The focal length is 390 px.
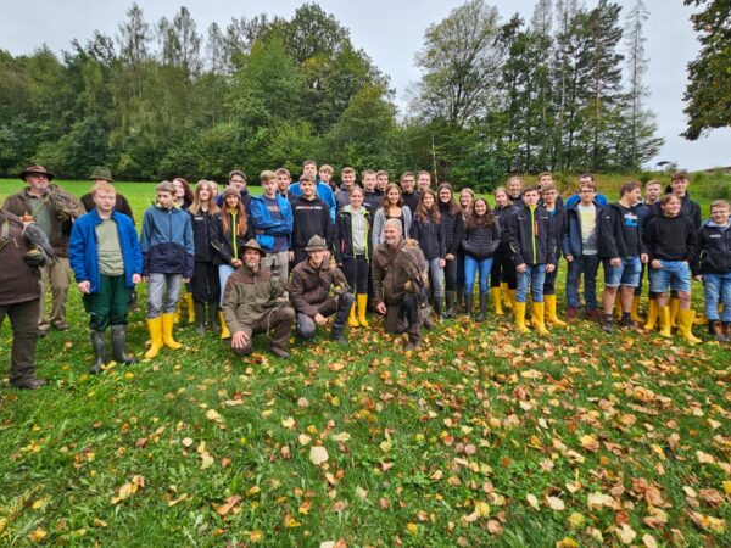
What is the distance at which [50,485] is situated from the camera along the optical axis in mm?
3104

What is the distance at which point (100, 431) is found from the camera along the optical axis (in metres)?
3.76

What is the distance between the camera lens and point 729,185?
23841 mm

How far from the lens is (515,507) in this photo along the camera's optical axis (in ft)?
9.71

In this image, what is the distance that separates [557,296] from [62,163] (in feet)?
169

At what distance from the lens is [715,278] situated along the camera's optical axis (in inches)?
240

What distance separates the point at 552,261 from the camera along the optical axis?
6579mm

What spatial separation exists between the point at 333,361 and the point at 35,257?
351 centimetres

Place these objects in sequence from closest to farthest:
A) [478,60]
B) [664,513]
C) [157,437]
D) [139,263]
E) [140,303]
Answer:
[664,513] → [157,437] → [139,263] → [140,303] → [478,60]

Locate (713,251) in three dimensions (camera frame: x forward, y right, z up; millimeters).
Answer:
(5993, 5360, 347)

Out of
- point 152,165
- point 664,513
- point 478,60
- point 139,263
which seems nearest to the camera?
point 664,513

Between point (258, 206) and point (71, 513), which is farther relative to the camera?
point (258, 206)

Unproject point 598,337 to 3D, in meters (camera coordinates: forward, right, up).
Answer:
(6.11, 3.66, -1.00)

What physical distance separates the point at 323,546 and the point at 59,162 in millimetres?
53239

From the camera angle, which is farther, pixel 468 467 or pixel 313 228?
pixel 313 228

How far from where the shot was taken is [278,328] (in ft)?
17.4

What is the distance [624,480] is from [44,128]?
199 feet

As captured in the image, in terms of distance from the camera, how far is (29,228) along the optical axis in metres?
4.26

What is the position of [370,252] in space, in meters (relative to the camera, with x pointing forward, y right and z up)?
(6.57, 0.10, 0.36)

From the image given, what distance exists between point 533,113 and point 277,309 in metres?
40.5

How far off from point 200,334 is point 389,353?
9.73 ft

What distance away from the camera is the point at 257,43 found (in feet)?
150

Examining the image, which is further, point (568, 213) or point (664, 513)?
point (568, 213)
